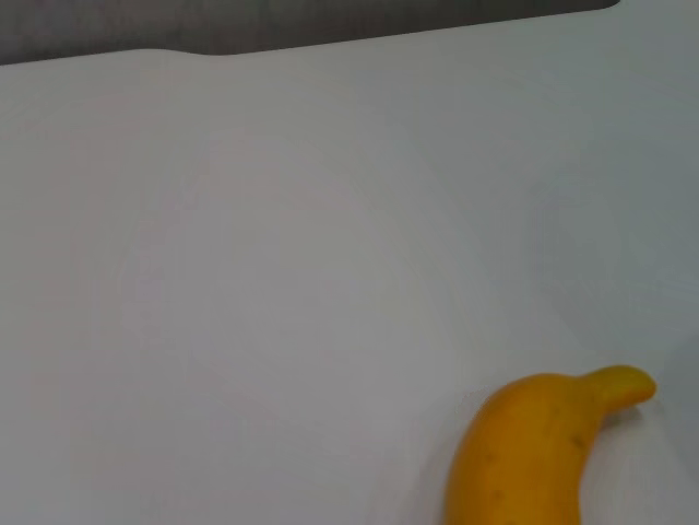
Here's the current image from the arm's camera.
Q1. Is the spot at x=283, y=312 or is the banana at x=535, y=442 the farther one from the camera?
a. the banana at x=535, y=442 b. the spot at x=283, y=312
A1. b

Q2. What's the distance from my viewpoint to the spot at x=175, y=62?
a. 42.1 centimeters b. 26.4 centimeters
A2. a

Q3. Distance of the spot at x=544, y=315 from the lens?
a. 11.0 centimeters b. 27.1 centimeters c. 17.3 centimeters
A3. b

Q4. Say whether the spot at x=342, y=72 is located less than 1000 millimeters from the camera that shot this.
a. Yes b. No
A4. a

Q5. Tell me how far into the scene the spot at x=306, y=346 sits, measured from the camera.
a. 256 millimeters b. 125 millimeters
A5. a

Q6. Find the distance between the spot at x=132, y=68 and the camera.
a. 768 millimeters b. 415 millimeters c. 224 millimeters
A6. b

